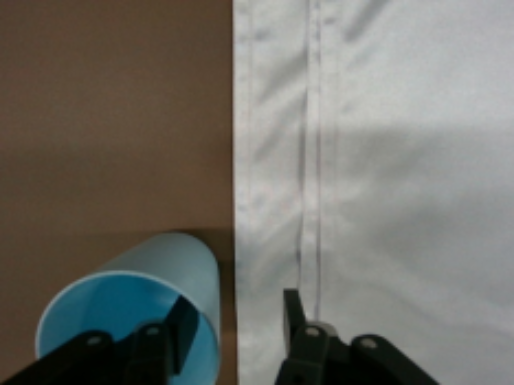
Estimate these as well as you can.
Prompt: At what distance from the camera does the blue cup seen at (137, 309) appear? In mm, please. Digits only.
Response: 198

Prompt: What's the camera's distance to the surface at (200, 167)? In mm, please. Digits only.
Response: 197

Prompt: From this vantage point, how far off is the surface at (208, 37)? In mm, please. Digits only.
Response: 182

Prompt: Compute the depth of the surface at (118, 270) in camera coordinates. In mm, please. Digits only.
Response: 123

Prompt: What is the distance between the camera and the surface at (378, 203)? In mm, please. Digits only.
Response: 201

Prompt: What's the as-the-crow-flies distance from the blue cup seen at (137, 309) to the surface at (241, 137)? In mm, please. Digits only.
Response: 128

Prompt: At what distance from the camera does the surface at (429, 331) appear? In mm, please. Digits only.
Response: 221

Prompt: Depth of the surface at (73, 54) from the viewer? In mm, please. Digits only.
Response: 182

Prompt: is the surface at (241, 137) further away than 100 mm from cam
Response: Yes.

